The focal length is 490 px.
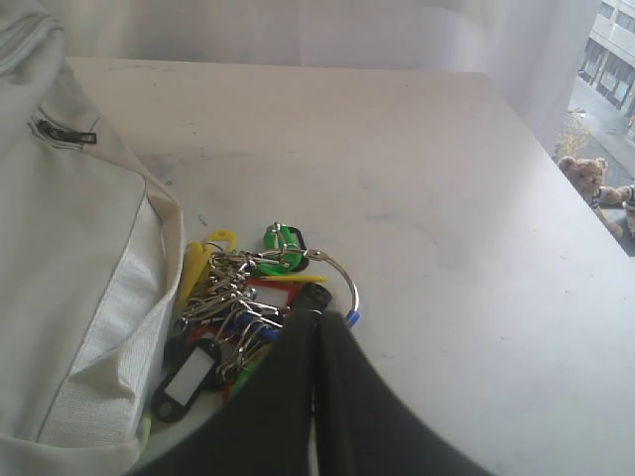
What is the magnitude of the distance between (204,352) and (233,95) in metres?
0.41

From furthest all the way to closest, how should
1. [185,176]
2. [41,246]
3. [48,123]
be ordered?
[185,176]
[48,123]
[41,246]

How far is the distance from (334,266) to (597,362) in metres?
0.18

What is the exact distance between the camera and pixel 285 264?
35.6 cm

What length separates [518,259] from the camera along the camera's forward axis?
0.39 meters

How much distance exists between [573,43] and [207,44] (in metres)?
0.56

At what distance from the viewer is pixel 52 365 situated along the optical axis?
0.806 ft

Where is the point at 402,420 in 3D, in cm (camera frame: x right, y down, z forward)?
(1.3, 3.1, 7.4)

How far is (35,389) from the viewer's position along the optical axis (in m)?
0.24

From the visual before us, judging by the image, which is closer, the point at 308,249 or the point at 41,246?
the point at 41,246

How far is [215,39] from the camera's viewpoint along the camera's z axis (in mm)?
735

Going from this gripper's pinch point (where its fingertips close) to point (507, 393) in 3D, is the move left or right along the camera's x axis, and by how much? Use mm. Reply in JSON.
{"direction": "right", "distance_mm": 113}

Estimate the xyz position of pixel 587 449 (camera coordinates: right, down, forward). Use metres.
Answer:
(0.146, 0.125, 0.264)

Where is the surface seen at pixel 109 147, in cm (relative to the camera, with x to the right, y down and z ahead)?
(-16.2, -5.5, 38.7)

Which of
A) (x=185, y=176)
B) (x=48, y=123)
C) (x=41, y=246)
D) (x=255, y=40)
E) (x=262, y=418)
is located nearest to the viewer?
(x=262, y=418)

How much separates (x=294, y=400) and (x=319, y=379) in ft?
0.05

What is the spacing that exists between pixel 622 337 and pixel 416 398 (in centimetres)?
15.4

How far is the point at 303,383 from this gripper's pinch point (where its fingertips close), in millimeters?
36

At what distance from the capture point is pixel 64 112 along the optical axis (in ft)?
1.24

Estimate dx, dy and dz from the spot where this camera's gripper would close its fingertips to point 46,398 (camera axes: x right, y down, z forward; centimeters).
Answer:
(-12.8, 5.4, 11.5)

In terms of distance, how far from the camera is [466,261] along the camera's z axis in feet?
1.26

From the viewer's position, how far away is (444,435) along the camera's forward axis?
0.876ft

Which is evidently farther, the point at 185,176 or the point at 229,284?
the point at 185,176

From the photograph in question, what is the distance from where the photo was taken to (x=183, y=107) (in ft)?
1.92

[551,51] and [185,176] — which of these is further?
[551,51]

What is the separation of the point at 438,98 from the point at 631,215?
3.985ft

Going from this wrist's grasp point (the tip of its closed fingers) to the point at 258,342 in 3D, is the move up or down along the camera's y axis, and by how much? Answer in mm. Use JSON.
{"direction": "down", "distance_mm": 45}
